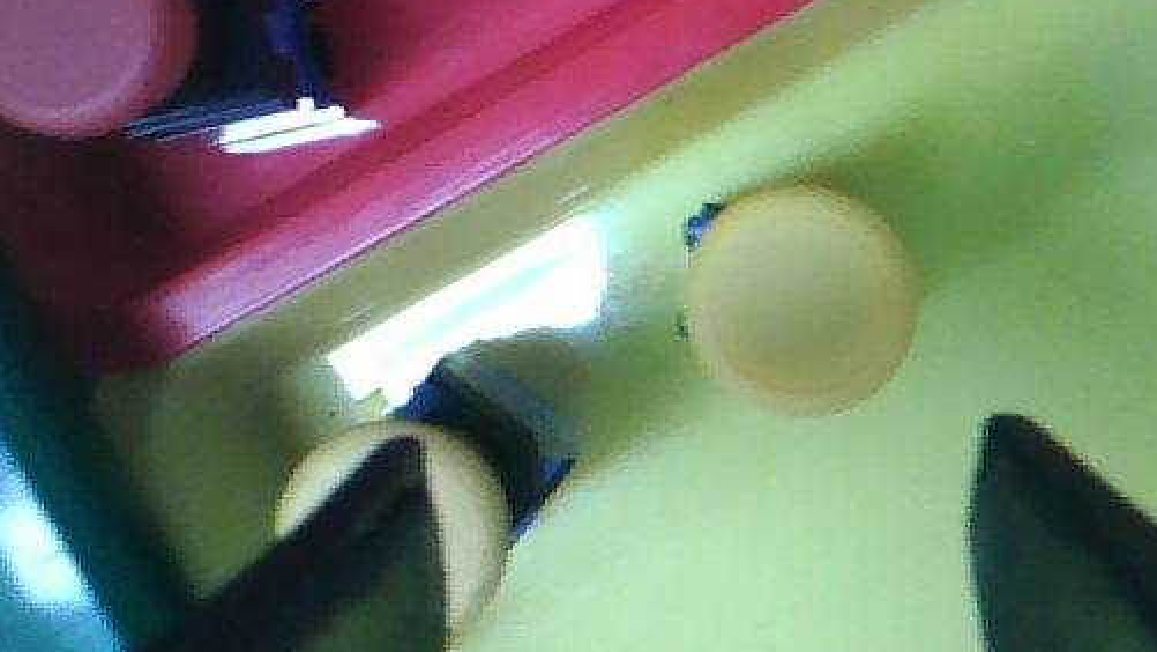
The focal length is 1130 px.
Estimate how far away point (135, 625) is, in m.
0.200
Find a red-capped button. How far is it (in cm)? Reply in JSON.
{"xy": [79, 17], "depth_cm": 18.4}
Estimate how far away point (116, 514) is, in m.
0.206
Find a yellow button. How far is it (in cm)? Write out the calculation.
Location: (802, 283)
Edges: (696, 247), (903, 351)
Size in pixels = sqrt((903 - 696)**2 + (351 - 247)**2) = 232 px
Real size ~ 3.9 cm
Depth = focal length * real size / size in pixels = 1130 * 3.9 / 232 = 19.0 cm
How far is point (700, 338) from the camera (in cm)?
19.1
